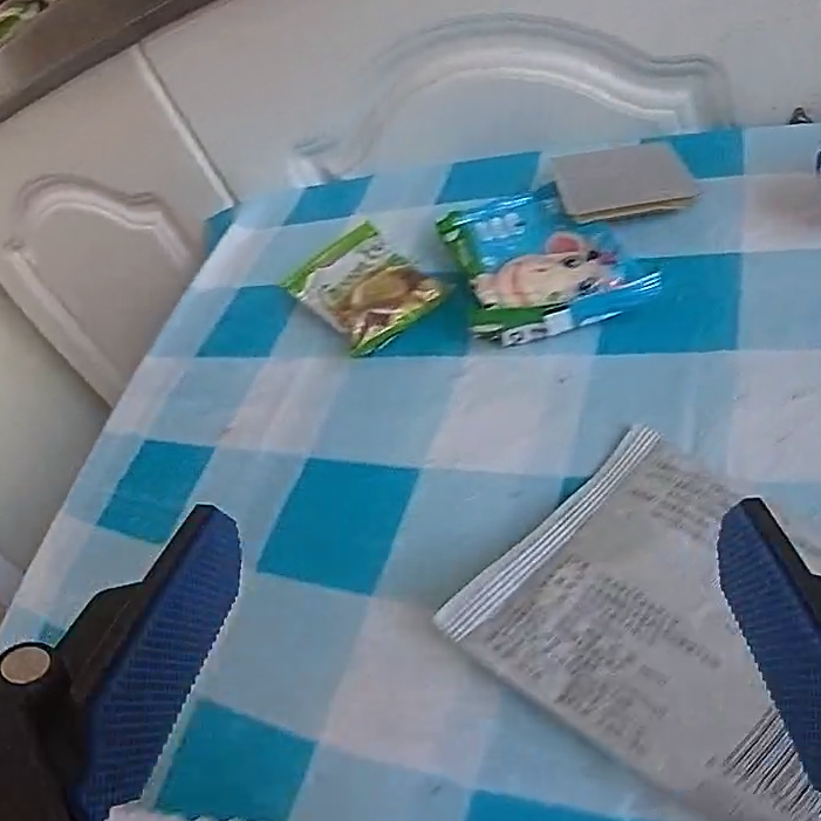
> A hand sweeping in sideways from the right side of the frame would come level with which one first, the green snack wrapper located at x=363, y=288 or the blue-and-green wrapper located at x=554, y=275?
the blue-and-green wrapper
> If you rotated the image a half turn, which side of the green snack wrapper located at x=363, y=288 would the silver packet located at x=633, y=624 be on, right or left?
left
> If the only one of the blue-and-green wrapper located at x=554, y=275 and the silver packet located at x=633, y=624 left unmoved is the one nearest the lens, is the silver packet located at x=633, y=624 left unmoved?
yes
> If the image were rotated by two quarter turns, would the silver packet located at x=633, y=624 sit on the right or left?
left
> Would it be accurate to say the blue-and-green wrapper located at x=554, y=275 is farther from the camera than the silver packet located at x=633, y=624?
yes
